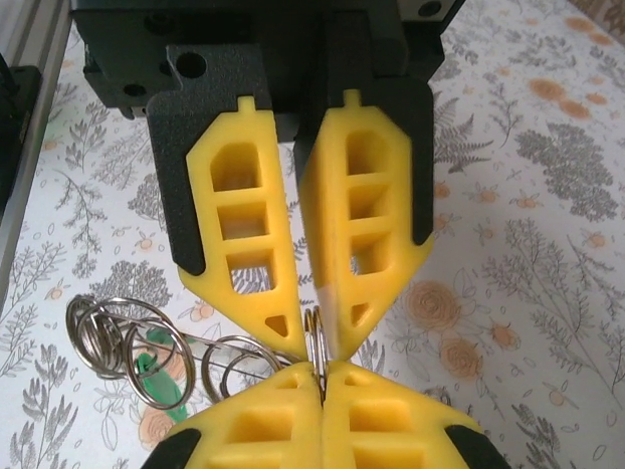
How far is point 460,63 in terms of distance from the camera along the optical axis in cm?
47.6

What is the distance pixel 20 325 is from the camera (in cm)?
27.8

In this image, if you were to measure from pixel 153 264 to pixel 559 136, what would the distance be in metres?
0.415

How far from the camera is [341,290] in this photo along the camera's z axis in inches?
3.78

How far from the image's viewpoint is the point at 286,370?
0.085 meters

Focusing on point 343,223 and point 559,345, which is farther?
point 559,345

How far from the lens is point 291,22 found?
8.9 cm

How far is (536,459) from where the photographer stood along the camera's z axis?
23.6 centimetres

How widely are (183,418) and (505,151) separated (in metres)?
0.369

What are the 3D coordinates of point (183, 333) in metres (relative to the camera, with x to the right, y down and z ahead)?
(-0.091, 0.070, 0.276)

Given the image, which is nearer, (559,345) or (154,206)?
(559,345)

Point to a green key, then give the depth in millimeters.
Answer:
(159, 378), 259 millimeters

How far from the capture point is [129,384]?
25.7 cm

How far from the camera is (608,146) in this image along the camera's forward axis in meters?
0.396

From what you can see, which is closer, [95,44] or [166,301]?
[95,44]

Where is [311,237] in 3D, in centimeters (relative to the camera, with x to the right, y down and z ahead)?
(0.0, 0.1, 12.3)

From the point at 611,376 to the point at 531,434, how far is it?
7.7 cm

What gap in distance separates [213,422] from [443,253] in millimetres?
282

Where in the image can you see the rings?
[101,333]
